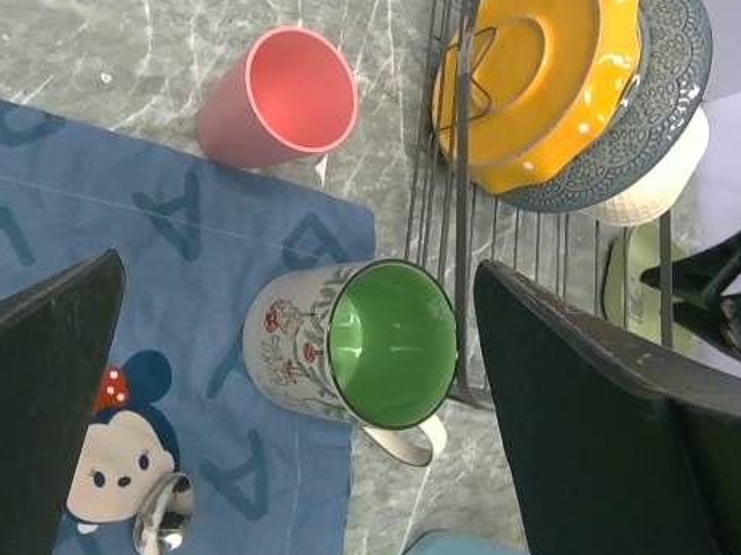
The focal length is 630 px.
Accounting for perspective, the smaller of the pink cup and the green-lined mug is the pink cup.
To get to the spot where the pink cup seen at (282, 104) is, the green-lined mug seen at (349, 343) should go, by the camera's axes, 1.9 inches to the left, 6.8 inches up and 1.1 inches back.
